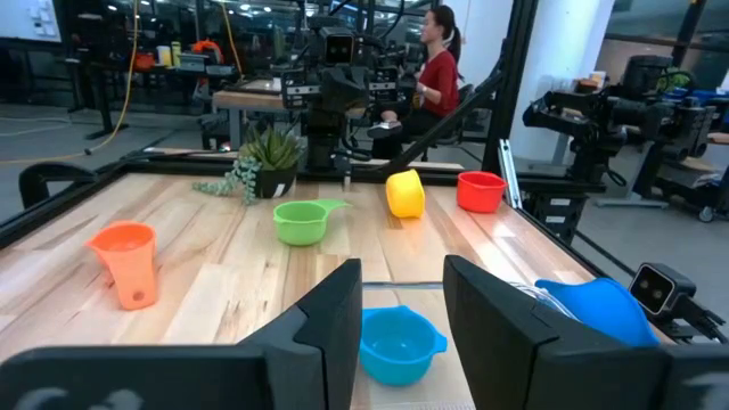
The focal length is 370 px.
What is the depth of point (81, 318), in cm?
33.5
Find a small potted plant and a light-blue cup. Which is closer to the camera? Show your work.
Small potted plant: pixel (264, 170), depth ≈ 59.9 cm
Light-blue cup: pixel (401, 342), depth ≈ 32.2 cm
Comparison: 32.2 < 59.9
Closer to the camera: light-blue cup
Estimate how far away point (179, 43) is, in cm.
386.3
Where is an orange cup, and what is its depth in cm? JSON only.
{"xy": [122, 244], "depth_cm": 42.0}
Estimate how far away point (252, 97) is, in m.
1.91
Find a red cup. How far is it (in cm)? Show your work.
Pixel: (482, 187)
Edges: (457, 189), (502, 194)
Size in the image = √((502 − 457)² + (194 − 189)²) = 45 px
Real size ≈ 7.9 cm
Distance = focal length × real size ÷ size in the image = 370 × 7.9 ÷ 45 = 65.0 cm
